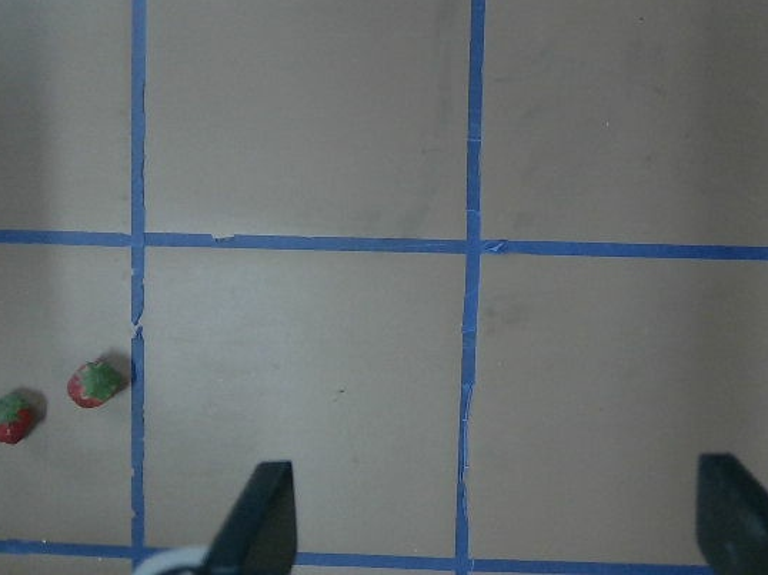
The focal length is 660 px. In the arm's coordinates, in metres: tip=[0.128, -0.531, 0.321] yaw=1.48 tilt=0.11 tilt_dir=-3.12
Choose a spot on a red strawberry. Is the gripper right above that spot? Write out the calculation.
Red strawberry: pixel (9, 417)
Where the gripper would land: (469, 315)
Offset right in the picture: about -0.326 m
Offset up in the picture: about -0.065 m
Picture right, in the arm's axes = (cos(yaw), sin(yaw)) = (cos(1.48), sin(1.48)) = (0.091, 0.996)
Picture up, in the arm's axes = (-sin(yaw), cos(yaw)) = (-0.996, 0.091)
Move = offset right * picture right + offset up * picture up = -0.326 * (0.091, 0.996) + (-0.065) * (-0.996, 0.091) = (0.035, -0.331) m
Target = tip + move = (0.128, -0.531) + (0.035, -0.331) = (0.163, -0.862) m
Length of the move = sqrt(0.035^2 + (-0.331)^2) = 0.333 m
Lined up (within 0.02 m)? 0.333 >= 0.02, so no
